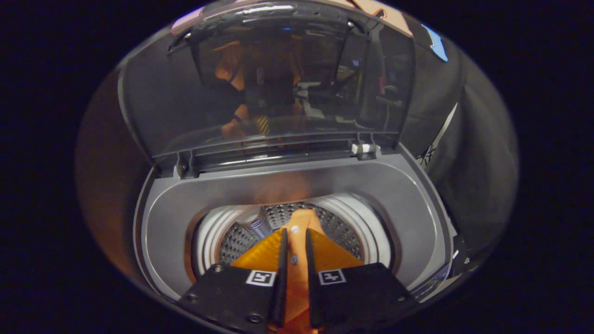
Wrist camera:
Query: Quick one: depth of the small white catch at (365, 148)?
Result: 0.194 m from the camera.
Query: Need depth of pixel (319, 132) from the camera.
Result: I'd say 0.191 m.
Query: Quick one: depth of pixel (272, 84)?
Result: Pixel (272, 84) sits about 0.128 m away.
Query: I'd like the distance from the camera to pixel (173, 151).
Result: Around 0.161 m.
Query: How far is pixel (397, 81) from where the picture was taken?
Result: Depth: 0.132 m.
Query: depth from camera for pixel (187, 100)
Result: Estimated at 0.115 m.
